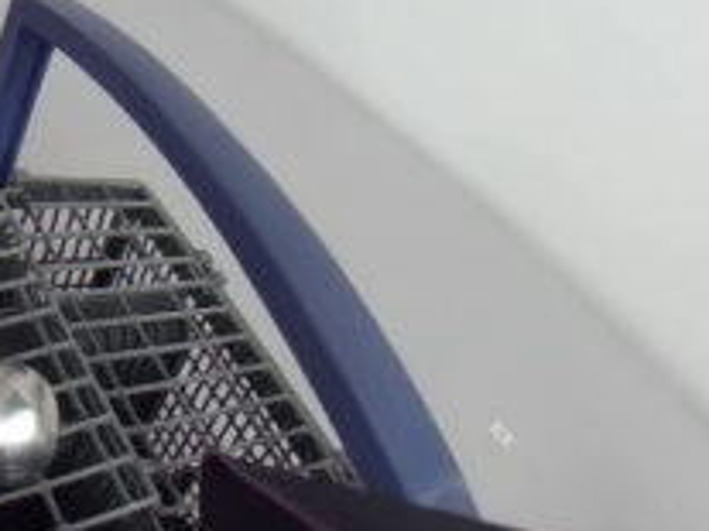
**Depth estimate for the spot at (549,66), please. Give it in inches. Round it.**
29 in

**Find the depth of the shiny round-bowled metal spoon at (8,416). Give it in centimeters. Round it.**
18 cm

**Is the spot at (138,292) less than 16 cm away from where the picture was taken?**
no

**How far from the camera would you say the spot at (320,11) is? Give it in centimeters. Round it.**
87 cm

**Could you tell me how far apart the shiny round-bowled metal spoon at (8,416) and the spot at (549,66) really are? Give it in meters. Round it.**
0.67 m

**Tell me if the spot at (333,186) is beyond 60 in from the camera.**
no

